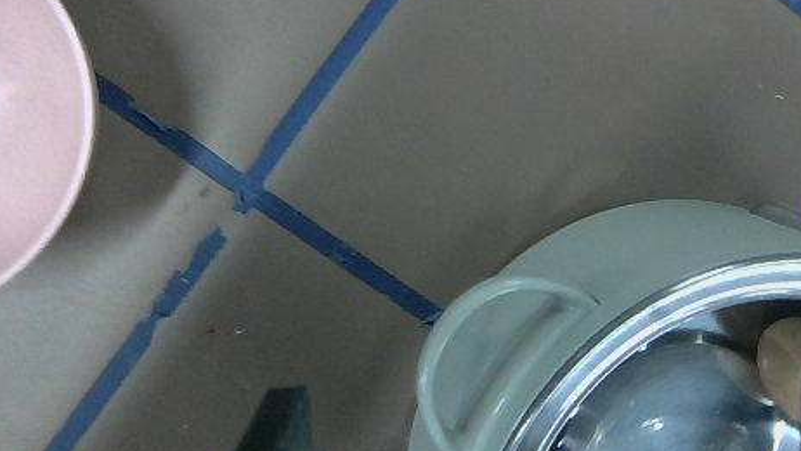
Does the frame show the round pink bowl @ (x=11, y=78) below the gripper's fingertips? No.
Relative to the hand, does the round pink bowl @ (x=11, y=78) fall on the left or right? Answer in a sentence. The round pink bowl lies to the gripper's left.
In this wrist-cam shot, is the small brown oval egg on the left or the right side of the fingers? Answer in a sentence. Relative to my fingers, the small brown oval egg is on my right.
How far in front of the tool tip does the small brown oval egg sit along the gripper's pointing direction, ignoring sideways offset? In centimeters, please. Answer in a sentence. In the gripper's forward direction, the gap from the tips to the small brown oval egg measures 20.1 cm.
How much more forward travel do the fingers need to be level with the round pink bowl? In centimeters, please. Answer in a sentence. The axial distance from the jaws to the round pink bowl is 19.5 cm.
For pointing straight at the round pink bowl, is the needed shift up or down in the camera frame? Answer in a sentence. To point right at the round pink bowl, the image-frame shift for the gripper is up.
